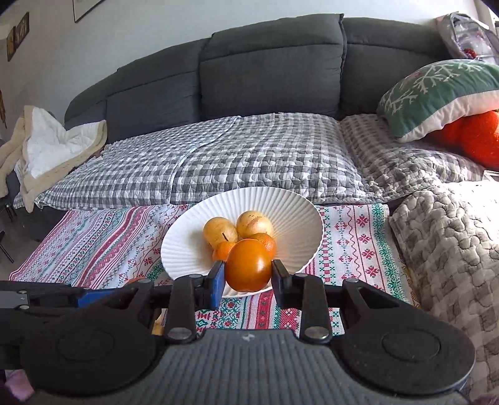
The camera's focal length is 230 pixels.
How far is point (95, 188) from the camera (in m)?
0.523
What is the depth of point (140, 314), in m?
0.062
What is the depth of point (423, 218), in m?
0.234
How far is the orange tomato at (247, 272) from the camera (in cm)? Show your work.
Actual size ≈ 3.3 cm
Opposite edges: (247, 239), (247, 291)
Apparent size = 291 - 239 = 52 px
Distance from the camera = focal length · actual size / apparent size = 230 · 3.3 / 52 = 14.6 cm
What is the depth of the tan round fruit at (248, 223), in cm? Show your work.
Actual size ≈ 4.4 cm
Opposite edges: (236, 225), (271, 222)
Apparent size = √((271 - 236)² + (225 - 222)²) = 35 px
Distance from the camera = focal length · actual size / apparent size = 230 · 4.4 / 35 = 28.9 cm
